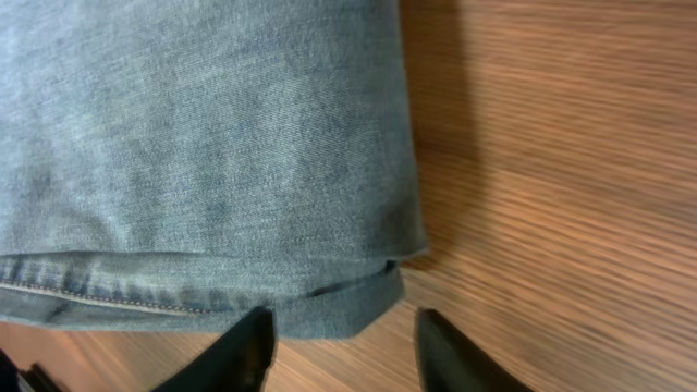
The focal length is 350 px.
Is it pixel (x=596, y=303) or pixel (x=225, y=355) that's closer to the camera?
pixel (x=225, y=355)
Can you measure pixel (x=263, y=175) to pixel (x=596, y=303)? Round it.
5 inches
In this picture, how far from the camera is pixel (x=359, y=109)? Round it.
5 inches
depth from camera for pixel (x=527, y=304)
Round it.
5 inches
